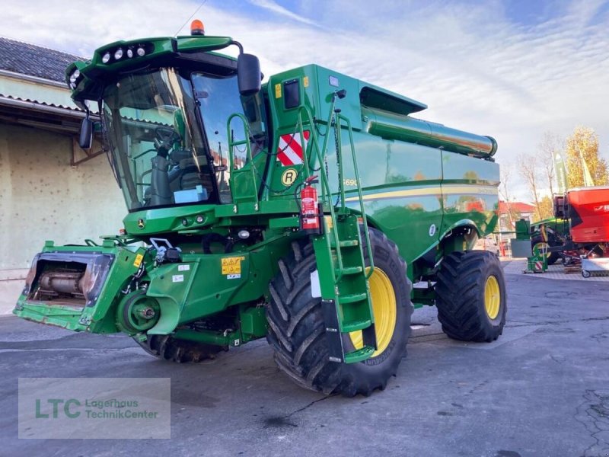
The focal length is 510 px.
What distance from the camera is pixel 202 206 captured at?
4316mm

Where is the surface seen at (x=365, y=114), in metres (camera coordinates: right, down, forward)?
(0.62, -1.16, 5.23)

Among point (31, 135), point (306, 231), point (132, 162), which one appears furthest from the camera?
point (31, 135)

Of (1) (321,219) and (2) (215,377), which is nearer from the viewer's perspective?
(1) (321,219)

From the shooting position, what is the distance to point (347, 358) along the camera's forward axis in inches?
148

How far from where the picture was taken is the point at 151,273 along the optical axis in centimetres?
380

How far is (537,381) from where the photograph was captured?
450 centimetres

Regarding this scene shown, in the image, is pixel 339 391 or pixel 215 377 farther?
pixel 215 377

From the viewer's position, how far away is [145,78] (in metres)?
4.27

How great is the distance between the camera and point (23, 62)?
440 inches

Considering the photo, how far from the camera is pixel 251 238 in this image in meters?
4.68

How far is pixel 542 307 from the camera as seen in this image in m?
8.96

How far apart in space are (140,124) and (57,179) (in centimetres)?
753

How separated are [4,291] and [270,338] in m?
8.29

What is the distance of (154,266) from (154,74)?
62.9 inches

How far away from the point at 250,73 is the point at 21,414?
326 cm

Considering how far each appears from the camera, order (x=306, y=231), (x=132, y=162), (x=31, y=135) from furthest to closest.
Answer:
(x=31, y=135)
(x=132, y=162)
(x=306, y=231)

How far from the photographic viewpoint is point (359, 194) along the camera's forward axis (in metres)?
4.21

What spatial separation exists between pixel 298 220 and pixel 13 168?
8.78 m

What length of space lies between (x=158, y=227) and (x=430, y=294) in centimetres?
361

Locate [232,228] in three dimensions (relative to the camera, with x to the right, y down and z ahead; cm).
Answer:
(-64, 0, 459)

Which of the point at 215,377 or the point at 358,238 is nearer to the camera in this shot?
the point at 358,238

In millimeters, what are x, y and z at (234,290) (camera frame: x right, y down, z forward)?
(-584, 515, 4258)
